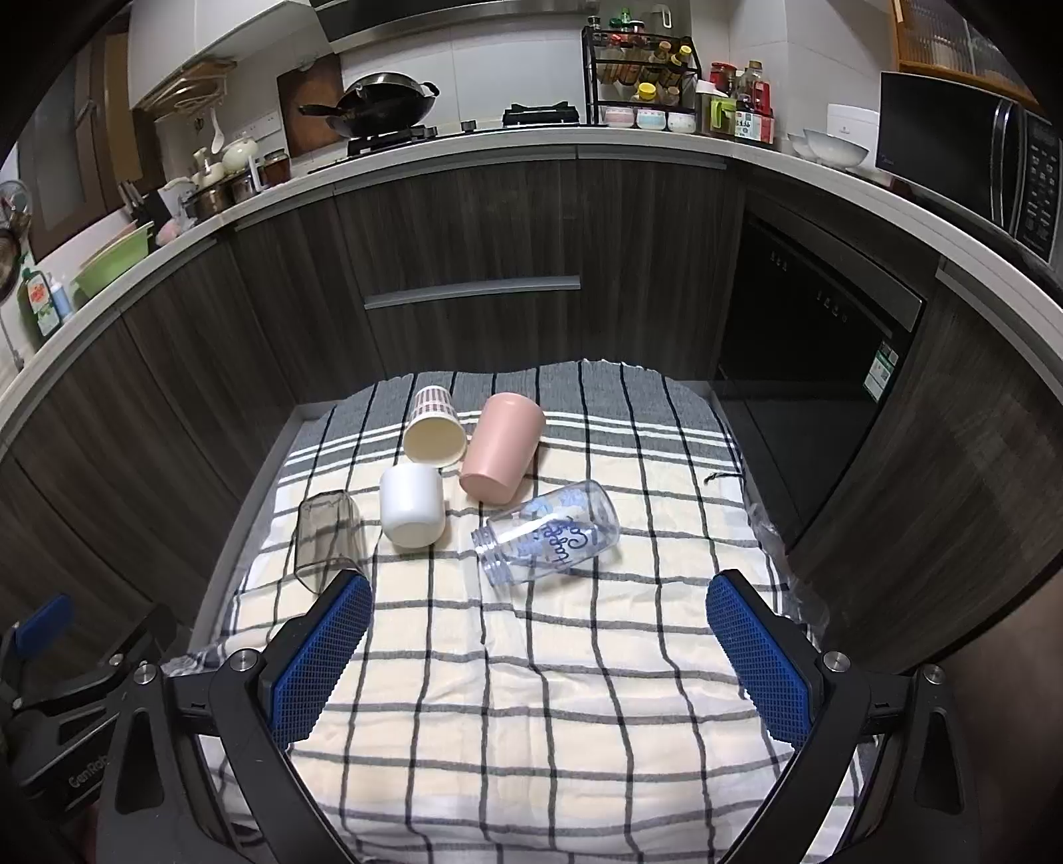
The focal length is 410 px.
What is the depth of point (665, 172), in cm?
74.3
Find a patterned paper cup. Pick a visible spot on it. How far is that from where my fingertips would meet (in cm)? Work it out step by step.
Where the fingertips would meet: pixel (541, 570), depth ≈ 12.9 cm
Patterned paper cup: pixel (436, 425), depth ≈ 44.4 cm
Ahead = object depth - fingertip depth = 44.4 - 12.9 = 31.5 cm
Right of the fingertips ≈ -11.4 cm
Down from the fingertips ≈ -7.1 cm
Straight-line distance = √(ahead² + right² + down²) = √(31.5² + (-11.4)² + (-7.1)²) = 34.2 cm
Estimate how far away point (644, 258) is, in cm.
91.5
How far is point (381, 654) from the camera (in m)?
0.321
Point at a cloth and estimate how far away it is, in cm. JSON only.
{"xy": [531, 697], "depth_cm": 29.1}
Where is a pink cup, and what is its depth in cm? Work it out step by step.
Location: (502, 456)
Edges: (479, 501), (523, 396)
Span in the image = √((523 - 479)² + (501 - 396)²) = 114 px
Physical span ≈ 12.1 cm
Distance = focal length × physical span / span in the image = 410 × 12.1 / 114 = 43.5 cm
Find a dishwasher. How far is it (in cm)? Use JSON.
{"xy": [810, 319], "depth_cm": 59.7}
